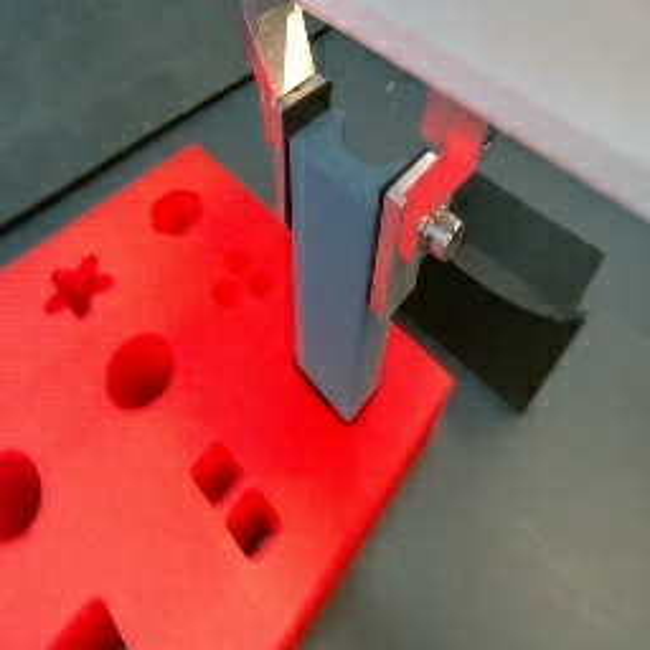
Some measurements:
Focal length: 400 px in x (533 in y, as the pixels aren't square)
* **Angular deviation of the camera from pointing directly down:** 38°
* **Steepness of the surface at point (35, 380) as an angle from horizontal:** 1°
